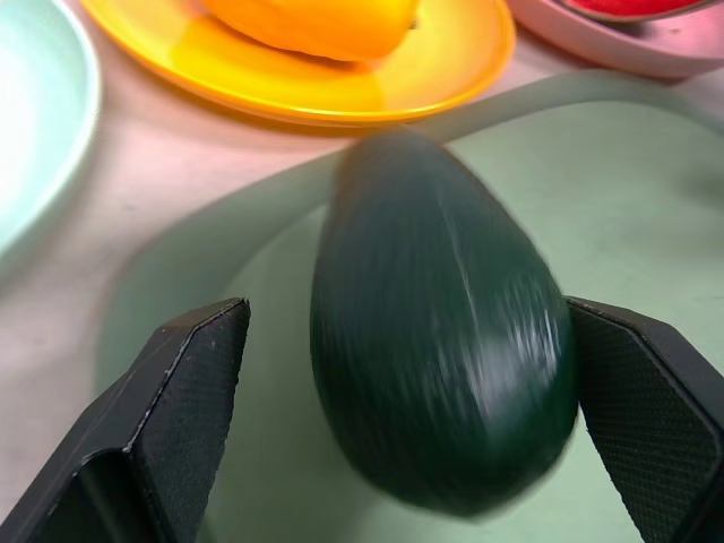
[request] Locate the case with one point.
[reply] I can't tell, because I don't see any case.
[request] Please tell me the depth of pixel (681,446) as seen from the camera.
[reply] approximately 0.062 m
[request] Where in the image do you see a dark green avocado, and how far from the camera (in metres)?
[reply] (436,352), 0.074 m
